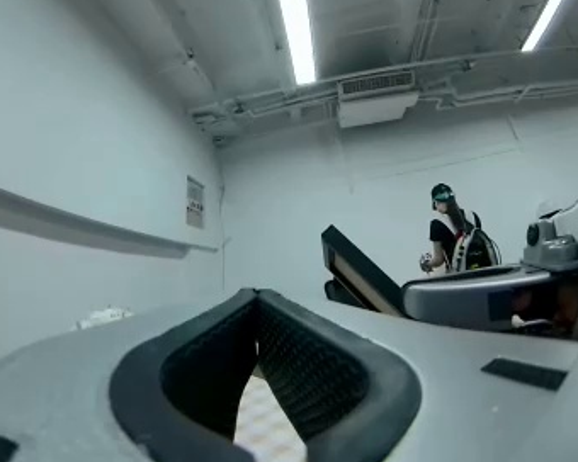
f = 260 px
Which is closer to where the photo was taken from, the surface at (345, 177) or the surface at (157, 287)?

The surface at (157, 287).

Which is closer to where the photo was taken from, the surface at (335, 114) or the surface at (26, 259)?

The surface at (26, 259).

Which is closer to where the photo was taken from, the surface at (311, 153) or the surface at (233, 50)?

The surface at (233, 50).

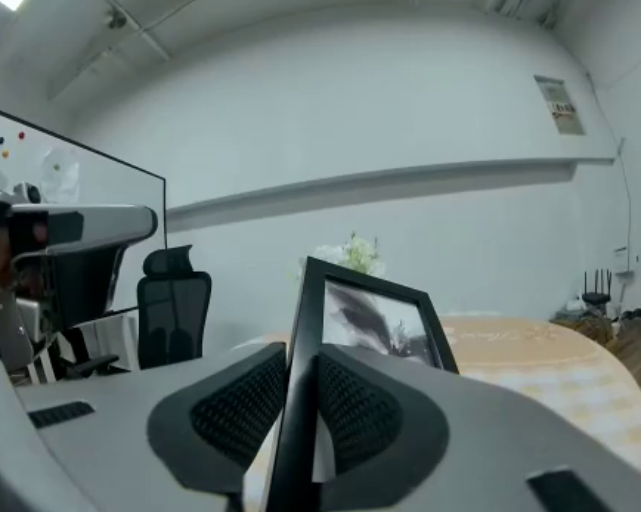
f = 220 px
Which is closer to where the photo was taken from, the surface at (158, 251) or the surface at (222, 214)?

The surface at (158, 251).

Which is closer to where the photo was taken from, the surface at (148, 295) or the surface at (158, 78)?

The surface at (148, 295).

